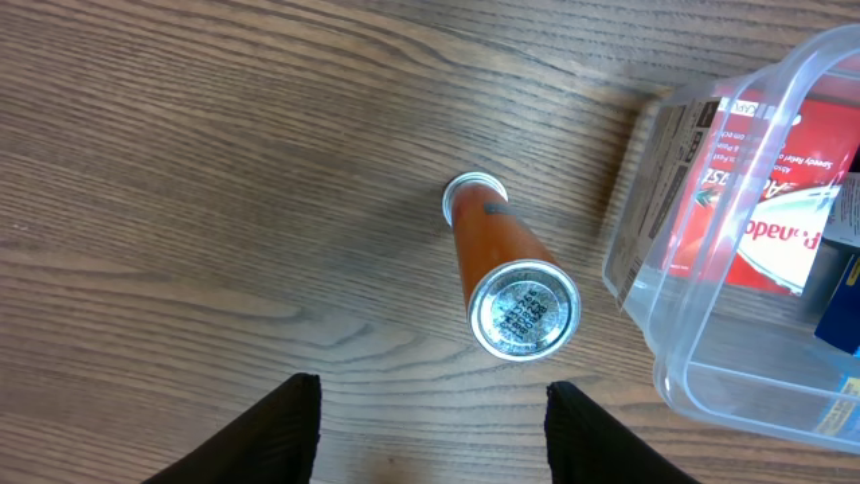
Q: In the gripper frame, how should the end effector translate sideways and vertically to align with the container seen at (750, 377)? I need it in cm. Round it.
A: It's 14cm right and 6cm down.
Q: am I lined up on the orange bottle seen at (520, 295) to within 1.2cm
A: No.
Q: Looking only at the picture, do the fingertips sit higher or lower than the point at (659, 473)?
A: In the picture, the fingertips appear higher than the point at (659, 473).
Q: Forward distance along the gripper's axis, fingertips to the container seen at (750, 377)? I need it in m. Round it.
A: Approx. 0.07m.
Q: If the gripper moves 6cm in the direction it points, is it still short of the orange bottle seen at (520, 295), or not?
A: No.
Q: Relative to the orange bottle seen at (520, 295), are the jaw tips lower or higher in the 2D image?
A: The jaw tips are lower in the 2D image.
